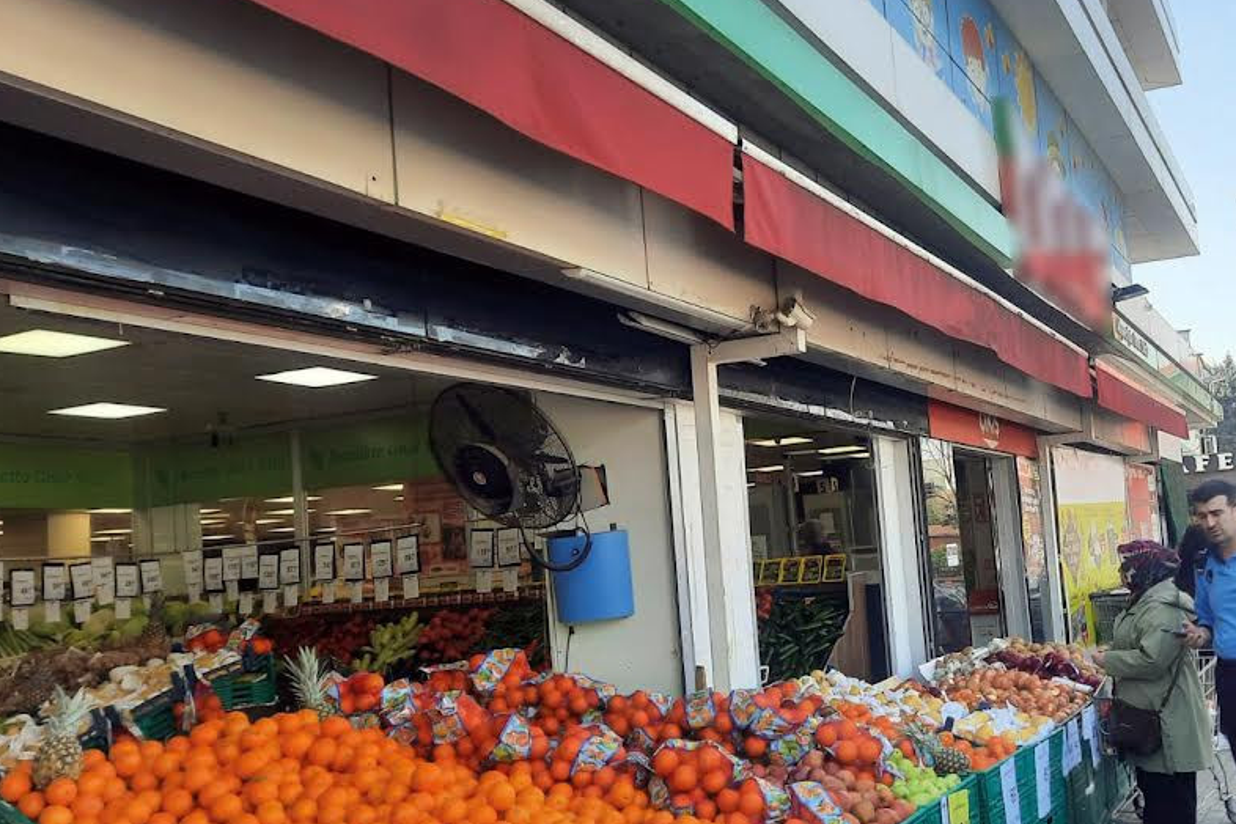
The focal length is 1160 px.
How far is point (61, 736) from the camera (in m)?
3.953
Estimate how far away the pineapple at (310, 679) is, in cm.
498.0
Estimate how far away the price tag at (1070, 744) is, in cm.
630.7
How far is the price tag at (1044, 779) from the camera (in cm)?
573.4
